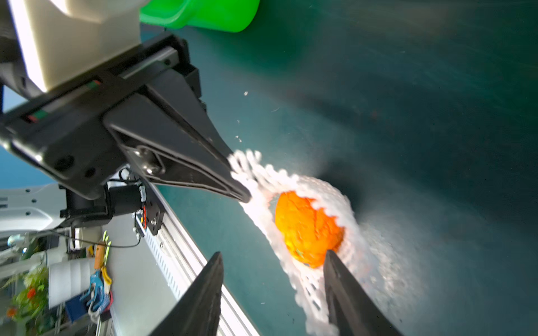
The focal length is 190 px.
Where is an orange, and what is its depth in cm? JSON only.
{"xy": [312, 233], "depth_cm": 13.0}
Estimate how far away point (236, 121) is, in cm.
28.1
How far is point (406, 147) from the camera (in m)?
0.159
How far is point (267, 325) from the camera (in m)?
0.243
